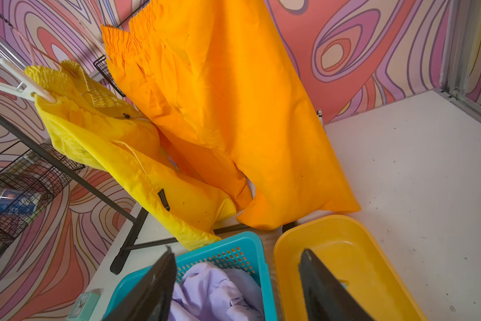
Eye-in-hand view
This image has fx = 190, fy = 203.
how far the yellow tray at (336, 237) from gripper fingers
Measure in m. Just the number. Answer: 0.344
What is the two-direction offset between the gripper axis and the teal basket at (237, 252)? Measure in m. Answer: left by 0.004, down by 0.242
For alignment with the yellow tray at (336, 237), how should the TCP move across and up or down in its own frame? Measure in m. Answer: right by 0.187, down by 0.212
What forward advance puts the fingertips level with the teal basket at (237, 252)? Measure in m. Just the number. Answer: 0.187
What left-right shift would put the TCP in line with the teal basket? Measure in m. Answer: left by 0.004
